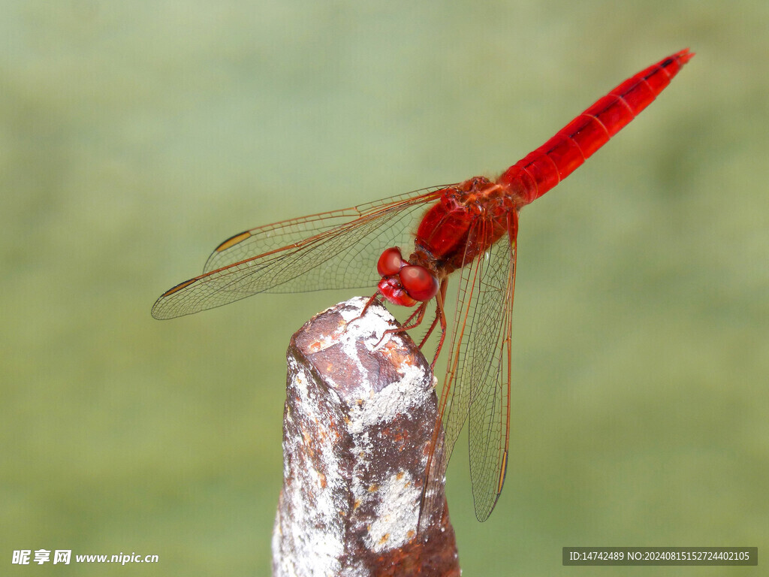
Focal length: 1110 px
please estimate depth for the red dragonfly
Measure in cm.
about 10.1 cm
